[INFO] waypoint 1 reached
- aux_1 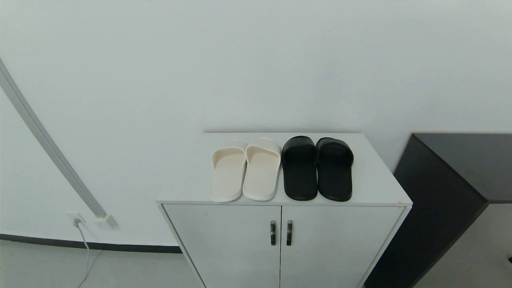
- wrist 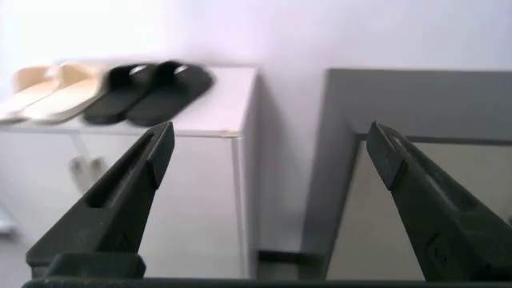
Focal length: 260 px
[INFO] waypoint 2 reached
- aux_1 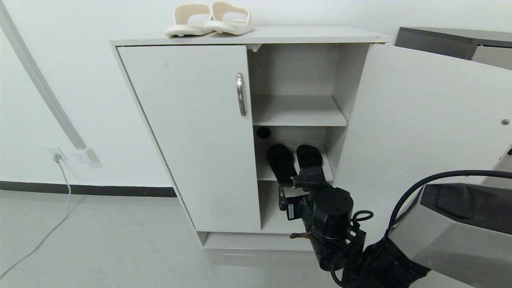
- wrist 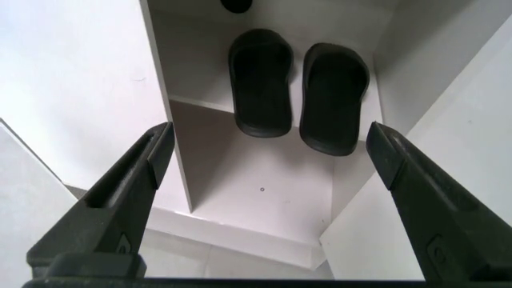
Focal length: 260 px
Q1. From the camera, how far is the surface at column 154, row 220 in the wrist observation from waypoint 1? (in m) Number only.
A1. 0.523

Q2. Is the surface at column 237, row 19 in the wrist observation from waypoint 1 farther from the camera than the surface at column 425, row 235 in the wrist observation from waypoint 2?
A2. Yes

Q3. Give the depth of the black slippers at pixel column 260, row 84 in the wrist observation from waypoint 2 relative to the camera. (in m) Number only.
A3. 0.299

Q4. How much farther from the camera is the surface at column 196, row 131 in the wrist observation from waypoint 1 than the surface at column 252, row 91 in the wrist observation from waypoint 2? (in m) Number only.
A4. 0.104

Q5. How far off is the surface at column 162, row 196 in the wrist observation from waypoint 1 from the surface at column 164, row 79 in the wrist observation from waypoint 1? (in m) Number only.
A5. 0.225

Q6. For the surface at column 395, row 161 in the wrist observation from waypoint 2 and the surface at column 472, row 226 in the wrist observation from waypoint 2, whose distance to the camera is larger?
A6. surface at column 395, row 161 in the wrist observation from waypoint 2

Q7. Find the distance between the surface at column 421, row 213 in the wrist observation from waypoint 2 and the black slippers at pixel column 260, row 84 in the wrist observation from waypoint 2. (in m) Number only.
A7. 0.236

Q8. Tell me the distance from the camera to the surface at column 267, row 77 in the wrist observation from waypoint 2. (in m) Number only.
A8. 0.304

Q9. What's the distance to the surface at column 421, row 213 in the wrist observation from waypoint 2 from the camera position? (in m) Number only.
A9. 0.087

